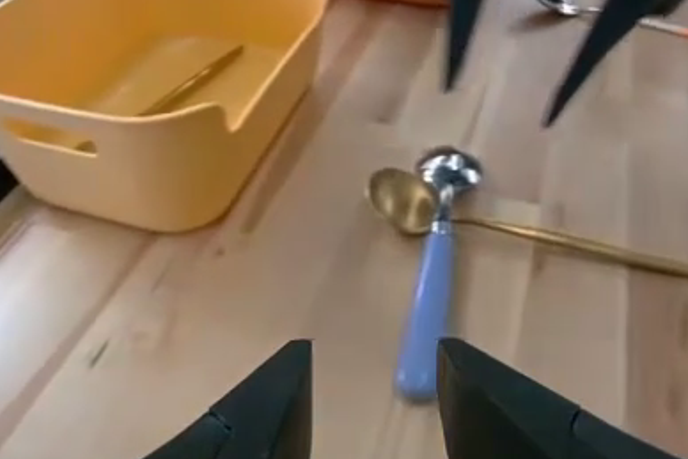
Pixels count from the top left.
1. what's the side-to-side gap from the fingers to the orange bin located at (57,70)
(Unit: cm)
left by 16.6cm
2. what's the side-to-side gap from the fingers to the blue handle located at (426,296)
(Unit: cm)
right by 3.4cm
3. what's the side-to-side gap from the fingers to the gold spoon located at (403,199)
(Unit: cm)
right by 2.9cm
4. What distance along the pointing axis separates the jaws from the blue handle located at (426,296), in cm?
14.0cm
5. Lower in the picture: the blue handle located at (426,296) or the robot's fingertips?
the robot's fingertips
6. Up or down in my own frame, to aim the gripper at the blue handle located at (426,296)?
down
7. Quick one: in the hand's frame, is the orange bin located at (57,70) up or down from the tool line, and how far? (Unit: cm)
up by 5.1cm
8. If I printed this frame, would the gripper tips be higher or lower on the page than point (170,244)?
lower
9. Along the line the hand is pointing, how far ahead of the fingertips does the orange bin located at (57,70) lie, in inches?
9.9in
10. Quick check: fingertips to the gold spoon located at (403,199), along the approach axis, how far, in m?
0.199m
